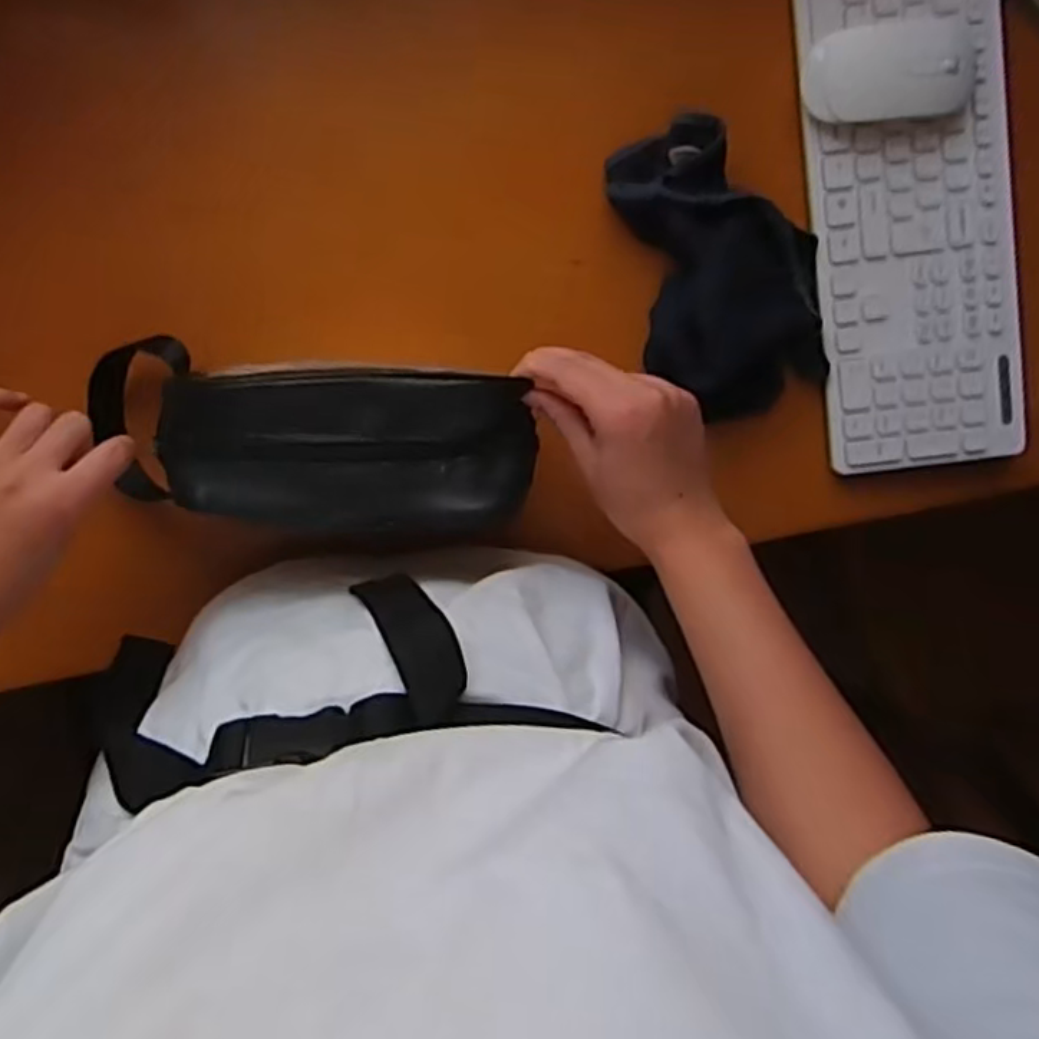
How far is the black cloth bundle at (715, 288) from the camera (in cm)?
58.3
